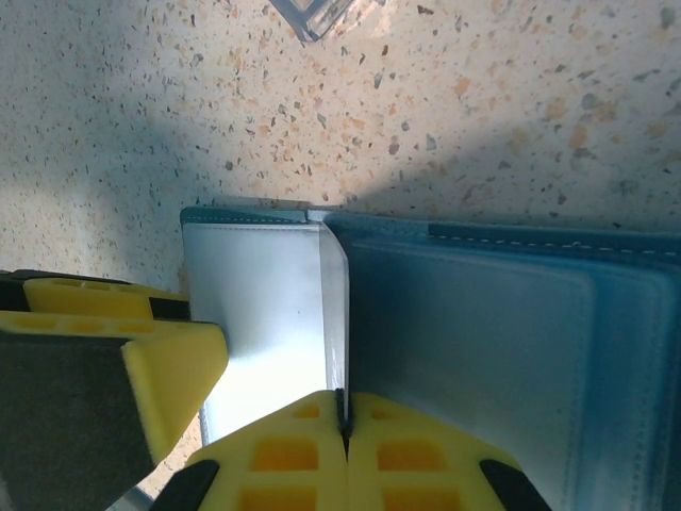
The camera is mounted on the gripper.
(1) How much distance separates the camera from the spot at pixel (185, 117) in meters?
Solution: 0.149 m.
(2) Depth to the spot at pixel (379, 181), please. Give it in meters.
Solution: 0.108 m.
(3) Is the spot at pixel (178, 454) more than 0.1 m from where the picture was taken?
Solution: Yes.
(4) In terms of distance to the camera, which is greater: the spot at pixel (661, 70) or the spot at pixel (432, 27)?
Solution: The spot at pixel (432, 27).
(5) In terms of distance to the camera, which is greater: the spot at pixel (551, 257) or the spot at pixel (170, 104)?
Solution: The spot at pixel (170, 104).
